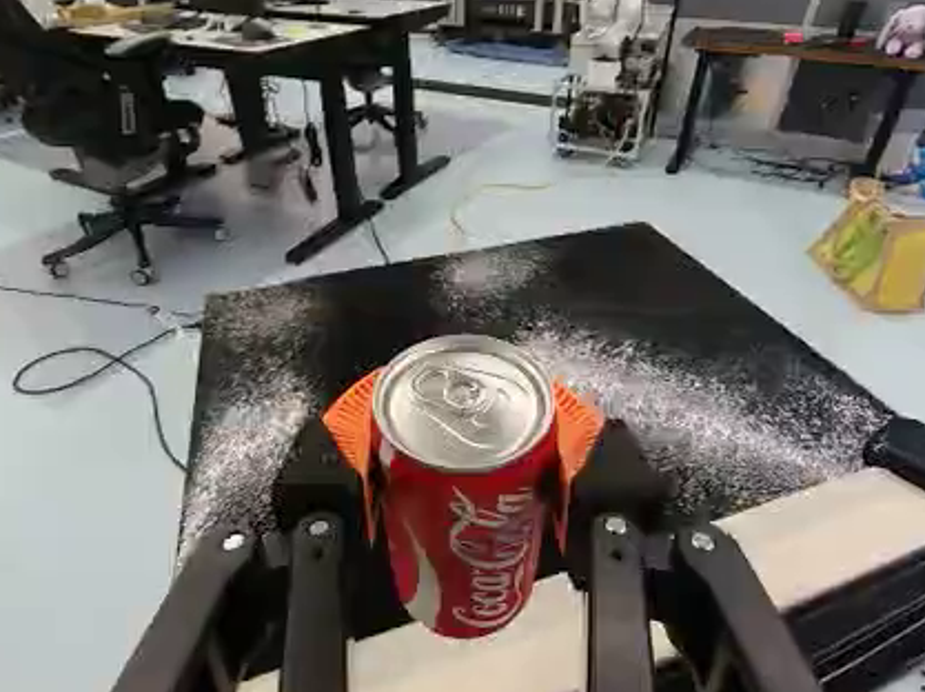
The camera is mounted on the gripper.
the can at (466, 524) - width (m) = 0.04
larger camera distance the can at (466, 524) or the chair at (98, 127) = chair
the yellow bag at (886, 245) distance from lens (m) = 1.80
